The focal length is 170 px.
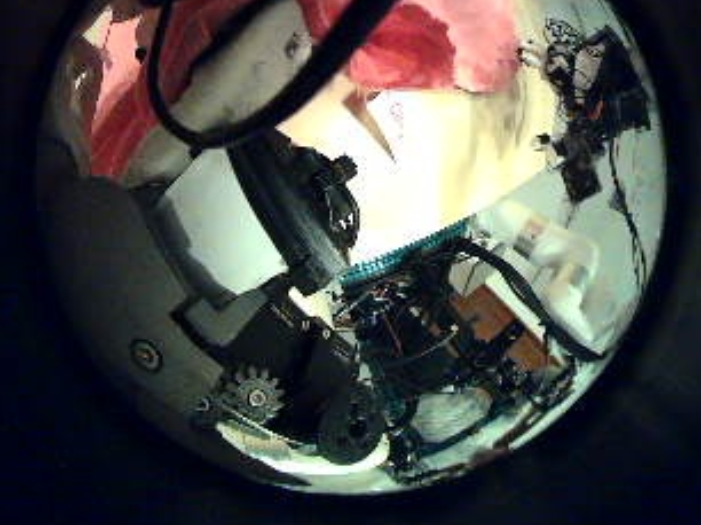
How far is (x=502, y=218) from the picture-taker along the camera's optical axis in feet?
0.95

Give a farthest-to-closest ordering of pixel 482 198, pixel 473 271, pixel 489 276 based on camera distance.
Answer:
pixel 489 276 → pixel 473 271 → pixel 482 198

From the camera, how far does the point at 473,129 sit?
0.15 meters

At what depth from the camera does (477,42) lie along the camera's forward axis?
2.08 inches

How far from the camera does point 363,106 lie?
10.7 cm

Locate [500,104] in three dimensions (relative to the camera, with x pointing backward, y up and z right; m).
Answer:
(-0.131, 0.202, 0.244)

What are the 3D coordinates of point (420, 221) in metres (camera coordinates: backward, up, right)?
(-0.236, 0.052, 0.099)

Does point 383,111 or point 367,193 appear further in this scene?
point 367,193

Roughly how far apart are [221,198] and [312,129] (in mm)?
112

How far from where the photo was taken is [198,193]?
0.13 m

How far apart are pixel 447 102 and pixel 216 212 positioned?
0.28 m

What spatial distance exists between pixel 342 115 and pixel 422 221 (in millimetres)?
182

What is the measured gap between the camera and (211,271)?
20.3 centimetres

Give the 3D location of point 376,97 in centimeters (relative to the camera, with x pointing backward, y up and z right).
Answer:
(-10.3, 14.0, 2.5)

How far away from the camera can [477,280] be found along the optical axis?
3.850 feet

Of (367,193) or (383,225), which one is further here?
(383,225)

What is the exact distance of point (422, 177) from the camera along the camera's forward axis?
18.3 cm

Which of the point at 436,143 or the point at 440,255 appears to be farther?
the point at 440,255

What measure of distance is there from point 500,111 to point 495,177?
0.12 metres

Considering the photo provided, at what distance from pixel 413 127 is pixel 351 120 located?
2.78 inches

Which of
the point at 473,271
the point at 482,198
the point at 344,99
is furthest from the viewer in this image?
the point at 473,271

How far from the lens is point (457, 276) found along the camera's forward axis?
47.88 inches

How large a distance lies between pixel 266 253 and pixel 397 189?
170mm
